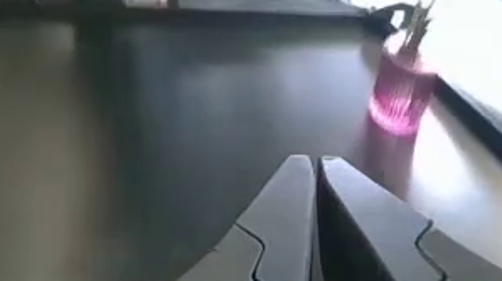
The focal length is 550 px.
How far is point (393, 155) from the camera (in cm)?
46.8
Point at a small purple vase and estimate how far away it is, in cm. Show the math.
Pixel: (401, 96)
Endpoints: (392, 133), (413, 47)
Size in pixels = √((413 − 392)² + (133 − 47)²) = 89 px
True size ≈ 8.2 cm
Depth = focal length × true size ÷ size in pixels = 550 × 8.2 ÷ 89 = 50.7 cm
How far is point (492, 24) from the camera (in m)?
3.417
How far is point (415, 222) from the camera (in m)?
0.075
